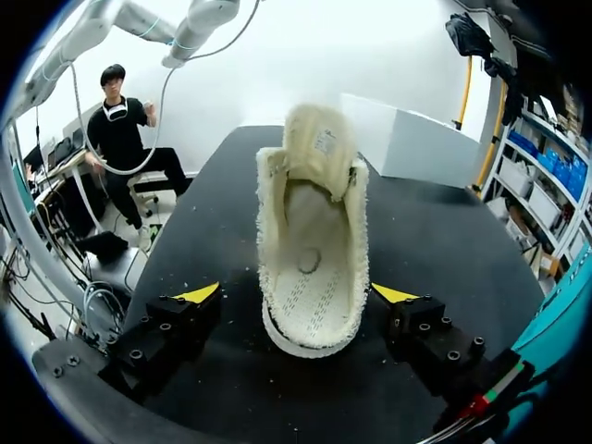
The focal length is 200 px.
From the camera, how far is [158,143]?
132.9cm

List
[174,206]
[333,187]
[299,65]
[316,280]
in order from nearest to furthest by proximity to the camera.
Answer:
1. [316,280]
2. [333,187]
3. [299,65]
4. [174,206]

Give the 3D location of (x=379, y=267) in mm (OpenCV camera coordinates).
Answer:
(87, 51, 191)

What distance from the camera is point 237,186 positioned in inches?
11.64

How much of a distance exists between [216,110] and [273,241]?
1.528 m

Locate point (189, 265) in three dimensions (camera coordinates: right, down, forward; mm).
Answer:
(-112, 47, 176)

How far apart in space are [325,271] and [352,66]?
1522 millimetres

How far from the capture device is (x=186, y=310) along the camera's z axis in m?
0.067

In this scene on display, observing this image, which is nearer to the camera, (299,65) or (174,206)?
(299,65)

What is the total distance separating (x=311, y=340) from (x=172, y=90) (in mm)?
1746

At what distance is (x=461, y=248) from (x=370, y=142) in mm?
294

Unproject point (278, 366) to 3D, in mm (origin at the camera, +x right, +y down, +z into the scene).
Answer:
(-14, 108, 113)

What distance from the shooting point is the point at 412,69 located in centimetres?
99.6

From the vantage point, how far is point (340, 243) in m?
0.198

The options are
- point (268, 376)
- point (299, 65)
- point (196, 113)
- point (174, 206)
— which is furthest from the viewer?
point (174, 206)

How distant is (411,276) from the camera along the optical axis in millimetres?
181

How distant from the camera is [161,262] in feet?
0.568

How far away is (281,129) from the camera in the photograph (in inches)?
23.18

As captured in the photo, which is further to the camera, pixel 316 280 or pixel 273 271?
pixel 316 280

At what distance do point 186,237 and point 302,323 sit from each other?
165 mm

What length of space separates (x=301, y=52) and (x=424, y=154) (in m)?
1.282

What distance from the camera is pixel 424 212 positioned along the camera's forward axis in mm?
276

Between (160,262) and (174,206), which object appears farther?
(174,206)
